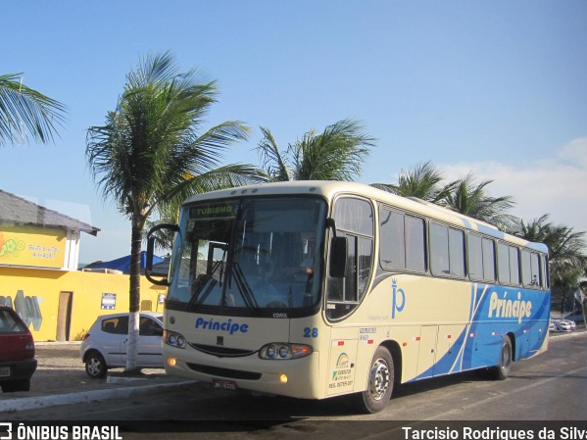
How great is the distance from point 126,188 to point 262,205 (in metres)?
5.05

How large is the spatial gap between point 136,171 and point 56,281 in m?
12.6

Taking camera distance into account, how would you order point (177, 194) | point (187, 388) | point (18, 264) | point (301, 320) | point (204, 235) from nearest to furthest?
point (301, 320)
point (204, 235)
point (187, 388)
point (177, 194)
point (18, 264)

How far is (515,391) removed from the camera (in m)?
12.0

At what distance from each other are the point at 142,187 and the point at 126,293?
577 inches

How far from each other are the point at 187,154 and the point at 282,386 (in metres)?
6.89

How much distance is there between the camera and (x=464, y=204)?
22052mm

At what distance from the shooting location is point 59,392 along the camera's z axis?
10208 mm

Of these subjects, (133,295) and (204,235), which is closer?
(204,235)

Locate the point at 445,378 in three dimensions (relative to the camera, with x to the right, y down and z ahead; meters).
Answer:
(3.68, 3.85, 14.28)

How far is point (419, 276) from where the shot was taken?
10218mm

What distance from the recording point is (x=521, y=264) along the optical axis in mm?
15597

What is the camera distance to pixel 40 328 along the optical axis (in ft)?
72.4

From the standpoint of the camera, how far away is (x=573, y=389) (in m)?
12.3

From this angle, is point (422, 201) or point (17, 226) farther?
point (17, 226)

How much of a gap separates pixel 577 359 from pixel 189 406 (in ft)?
53.4

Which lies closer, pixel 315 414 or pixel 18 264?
pixel 315 414

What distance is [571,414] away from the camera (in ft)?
31.1

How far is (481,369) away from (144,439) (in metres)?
10.2

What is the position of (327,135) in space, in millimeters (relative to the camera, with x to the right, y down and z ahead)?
(889, -2186, 15209)

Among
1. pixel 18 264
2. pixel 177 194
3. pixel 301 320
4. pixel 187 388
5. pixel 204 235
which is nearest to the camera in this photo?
pixel 301 320

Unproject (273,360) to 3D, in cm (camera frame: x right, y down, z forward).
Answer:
(-25, 177, 743)

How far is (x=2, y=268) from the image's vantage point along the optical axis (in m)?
21.0
